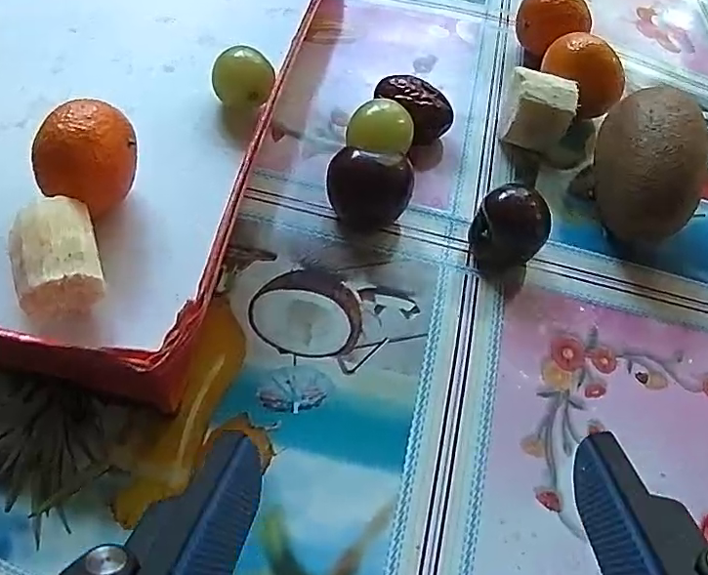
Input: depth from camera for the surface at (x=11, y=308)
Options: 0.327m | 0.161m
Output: 0.161m
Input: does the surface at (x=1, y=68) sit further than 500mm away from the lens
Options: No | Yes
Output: No
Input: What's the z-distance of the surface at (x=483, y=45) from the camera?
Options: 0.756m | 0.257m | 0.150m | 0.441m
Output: 0.257m
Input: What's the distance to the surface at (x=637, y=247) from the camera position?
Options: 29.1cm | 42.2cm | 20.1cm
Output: 20.1cm
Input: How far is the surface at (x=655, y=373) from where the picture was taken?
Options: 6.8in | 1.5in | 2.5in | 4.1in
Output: 6.8in
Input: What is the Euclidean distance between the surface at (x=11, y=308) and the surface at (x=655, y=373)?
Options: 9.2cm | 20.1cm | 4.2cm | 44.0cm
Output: 20.1cm
